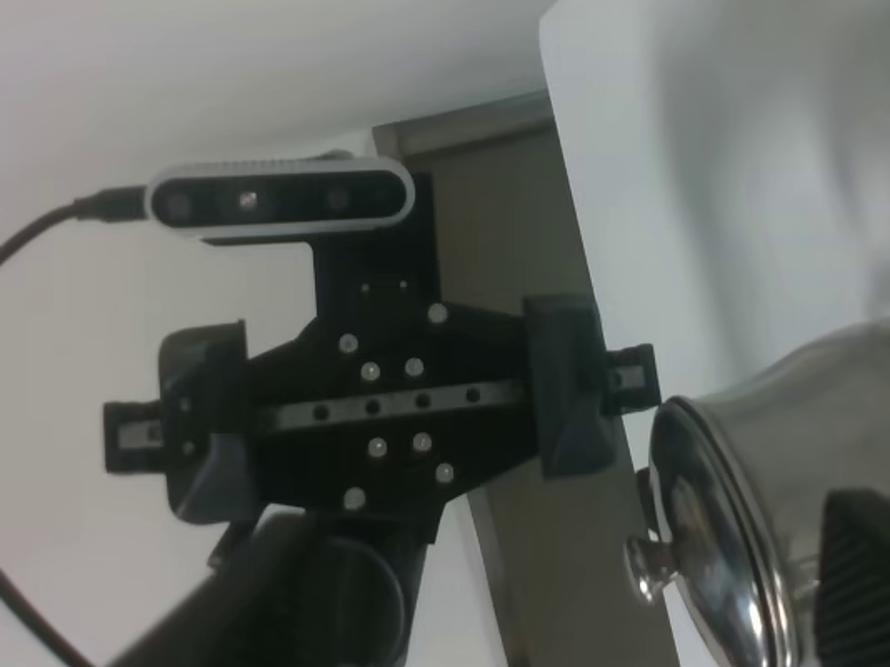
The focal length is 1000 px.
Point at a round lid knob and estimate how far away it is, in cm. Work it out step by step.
Location: (650, 561)
Edge pixels: (645, 539), (658, 594)
Size in pixels = √((658 - 645)² + (594 - 539)²) = 57 px
Real size ≈ 1.4 cm
Depth = focal length · real size / size in pixels = 1000 · 1.4 / 57 = 24.6 cm
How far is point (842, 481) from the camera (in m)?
0.23
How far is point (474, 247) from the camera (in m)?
1.43
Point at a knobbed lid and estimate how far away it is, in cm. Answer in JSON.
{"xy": [717, 549], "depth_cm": 23.4}
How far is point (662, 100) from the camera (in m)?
0.48
